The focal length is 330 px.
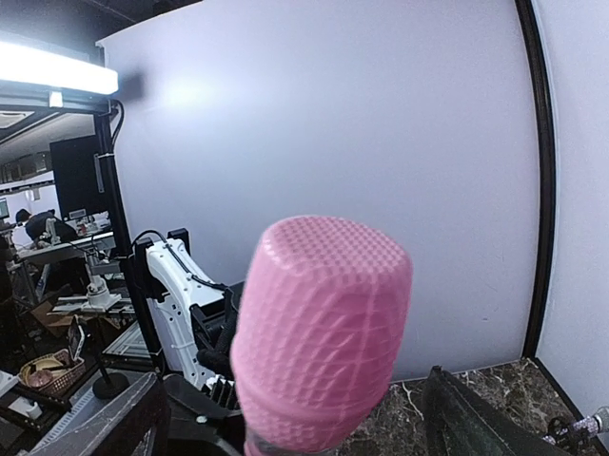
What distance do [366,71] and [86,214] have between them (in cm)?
81.7

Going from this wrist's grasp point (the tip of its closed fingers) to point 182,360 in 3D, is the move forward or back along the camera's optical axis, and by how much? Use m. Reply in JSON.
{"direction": "forward", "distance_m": 0.425}

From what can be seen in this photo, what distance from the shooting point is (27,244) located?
258.3cm

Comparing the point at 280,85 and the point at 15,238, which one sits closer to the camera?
the point at 280,85

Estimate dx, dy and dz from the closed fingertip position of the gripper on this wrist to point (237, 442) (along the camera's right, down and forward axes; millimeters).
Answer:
(-45, 110, 115)

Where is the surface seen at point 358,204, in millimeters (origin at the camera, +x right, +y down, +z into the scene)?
(129, -50, 662)

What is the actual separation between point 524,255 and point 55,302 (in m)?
3.692

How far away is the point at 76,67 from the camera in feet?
1.475

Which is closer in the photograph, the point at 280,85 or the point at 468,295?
the point at 280,85

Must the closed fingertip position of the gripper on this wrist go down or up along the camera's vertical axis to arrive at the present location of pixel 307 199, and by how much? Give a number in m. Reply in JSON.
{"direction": "up", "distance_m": 0.113}

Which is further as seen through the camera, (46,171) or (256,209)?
(46,171)

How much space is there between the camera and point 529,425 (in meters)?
0.448

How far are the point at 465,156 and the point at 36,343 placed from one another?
11.687 feet

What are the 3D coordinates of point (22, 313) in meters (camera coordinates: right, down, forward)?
(-2.708, 0.836, 2.371)

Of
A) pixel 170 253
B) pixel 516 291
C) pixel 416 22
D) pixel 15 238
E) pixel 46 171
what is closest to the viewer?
pixel 170 253

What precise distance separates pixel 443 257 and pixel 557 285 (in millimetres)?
302

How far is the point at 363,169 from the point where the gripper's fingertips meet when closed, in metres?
0.592

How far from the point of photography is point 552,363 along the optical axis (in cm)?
57.2

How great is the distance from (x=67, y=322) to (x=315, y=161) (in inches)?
110.73

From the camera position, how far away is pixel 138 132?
0.679m

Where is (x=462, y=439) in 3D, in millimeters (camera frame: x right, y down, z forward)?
(46, 58, 69)

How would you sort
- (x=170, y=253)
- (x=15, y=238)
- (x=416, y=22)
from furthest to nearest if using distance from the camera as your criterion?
(x=15, y=238), (x=416, y=22), (x=170, y=253)

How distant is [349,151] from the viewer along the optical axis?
0.637 metres

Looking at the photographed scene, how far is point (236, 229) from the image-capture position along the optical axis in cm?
70.7

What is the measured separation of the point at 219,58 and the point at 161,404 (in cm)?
68.6

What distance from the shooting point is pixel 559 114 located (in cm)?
50.8

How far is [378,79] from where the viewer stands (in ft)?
1.948
